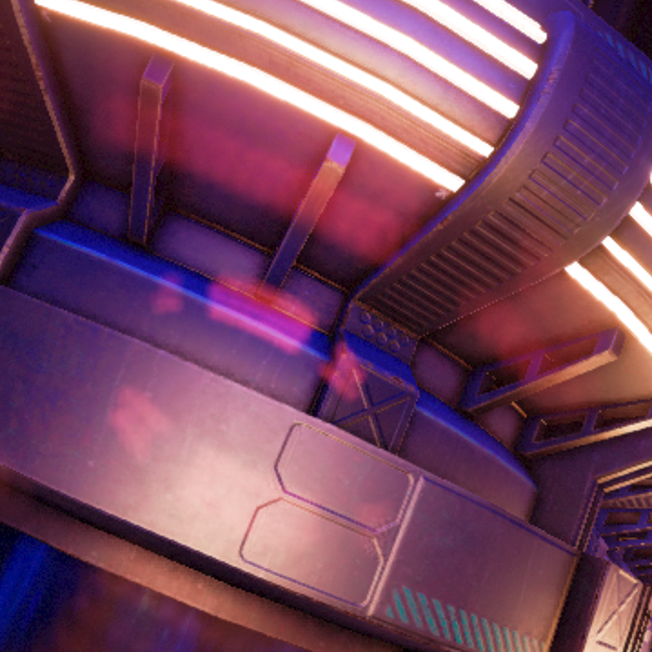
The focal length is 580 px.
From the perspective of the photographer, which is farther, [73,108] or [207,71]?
[73,108]

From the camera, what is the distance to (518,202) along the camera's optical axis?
2320mm

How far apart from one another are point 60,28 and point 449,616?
2863mm

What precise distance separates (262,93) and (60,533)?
207cm

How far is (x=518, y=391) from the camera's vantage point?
3132mm

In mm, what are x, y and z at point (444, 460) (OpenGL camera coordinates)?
(594, -709, -3034)

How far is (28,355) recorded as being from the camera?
2193 millimetres

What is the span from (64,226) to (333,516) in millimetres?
1867

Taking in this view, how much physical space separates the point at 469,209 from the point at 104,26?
5.03 ft

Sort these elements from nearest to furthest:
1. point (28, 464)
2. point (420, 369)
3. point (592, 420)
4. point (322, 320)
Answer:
point (28, 464)
point (322, 320)
point (420, 369)
point (592, 420)

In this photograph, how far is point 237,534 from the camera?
2124mm

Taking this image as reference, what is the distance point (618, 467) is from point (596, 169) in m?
2.04

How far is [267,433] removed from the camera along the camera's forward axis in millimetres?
2242

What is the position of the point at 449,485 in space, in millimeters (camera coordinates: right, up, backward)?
(514, -693, -2492)

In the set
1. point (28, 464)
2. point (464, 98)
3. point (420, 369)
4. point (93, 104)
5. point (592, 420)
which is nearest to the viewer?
point (28, 464)

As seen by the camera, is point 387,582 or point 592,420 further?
point 592,420

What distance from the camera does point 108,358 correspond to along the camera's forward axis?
2.19m

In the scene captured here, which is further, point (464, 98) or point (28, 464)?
point (464, 98)

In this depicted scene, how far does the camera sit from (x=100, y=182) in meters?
2.90

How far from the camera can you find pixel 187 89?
2.36 meters

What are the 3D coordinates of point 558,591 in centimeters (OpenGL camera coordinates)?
(111, -129, -283)

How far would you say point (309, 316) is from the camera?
294 centimetres

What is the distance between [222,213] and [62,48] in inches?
36.4
